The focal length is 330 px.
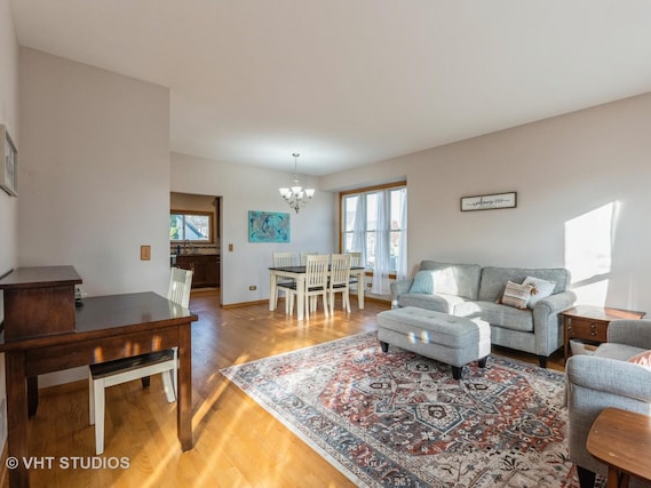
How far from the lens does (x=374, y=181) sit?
598 cm

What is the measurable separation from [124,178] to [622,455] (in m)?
3.42

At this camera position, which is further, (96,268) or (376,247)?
(376,247)

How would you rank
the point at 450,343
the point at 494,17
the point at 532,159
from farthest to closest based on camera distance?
the point at 532,159
the point at 450,343
the point at 494,17

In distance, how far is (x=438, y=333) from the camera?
9.12 feet

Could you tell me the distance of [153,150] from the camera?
2979 millimetres

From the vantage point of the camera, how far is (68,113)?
2605 millimetres

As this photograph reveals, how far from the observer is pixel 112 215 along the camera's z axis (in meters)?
2.79

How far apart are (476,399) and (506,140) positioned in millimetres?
3201

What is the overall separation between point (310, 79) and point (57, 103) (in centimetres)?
197

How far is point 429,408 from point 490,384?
2.32ft

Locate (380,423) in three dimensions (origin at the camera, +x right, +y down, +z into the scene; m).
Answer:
(0.35, 1.15, 2.10)

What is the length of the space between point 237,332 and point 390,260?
3.11 meters

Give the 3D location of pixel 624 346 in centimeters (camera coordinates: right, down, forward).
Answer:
(195, 67, 211)

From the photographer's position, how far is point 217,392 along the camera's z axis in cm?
256

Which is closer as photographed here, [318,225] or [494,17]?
[494,17]

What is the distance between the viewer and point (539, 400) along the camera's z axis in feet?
7.69

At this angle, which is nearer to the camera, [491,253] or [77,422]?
[77,422]

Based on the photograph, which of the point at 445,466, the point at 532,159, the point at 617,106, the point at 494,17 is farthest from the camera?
the point at 532,159

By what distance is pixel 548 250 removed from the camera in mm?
3721

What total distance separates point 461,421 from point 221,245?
15.3 ft

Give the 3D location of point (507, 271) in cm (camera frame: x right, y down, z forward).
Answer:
(218, 33, 389)

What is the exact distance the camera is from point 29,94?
2.47 m
